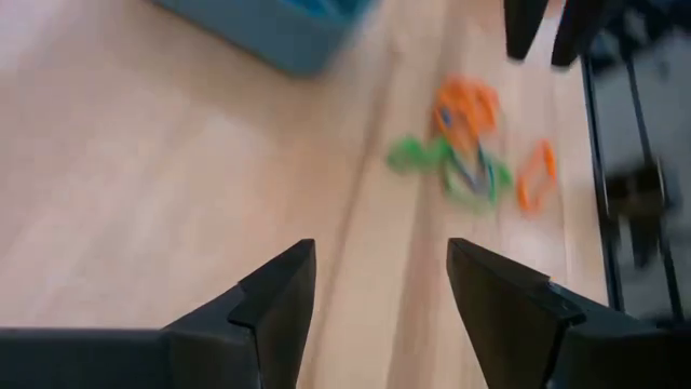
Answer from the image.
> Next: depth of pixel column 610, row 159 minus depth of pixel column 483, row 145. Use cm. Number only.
7
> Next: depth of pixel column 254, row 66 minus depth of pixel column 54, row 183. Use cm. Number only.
7
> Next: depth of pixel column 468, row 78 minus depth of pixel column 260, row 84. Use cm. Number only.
9
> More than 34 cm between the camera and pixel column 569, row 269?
No
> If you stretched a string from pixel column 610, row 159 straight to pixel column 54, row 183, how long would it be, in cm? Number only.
45
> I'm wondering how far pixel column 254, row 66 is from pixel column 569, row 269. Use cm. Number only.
28
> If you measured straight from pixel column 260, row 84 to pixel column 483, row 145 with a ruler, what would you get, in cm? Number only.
18
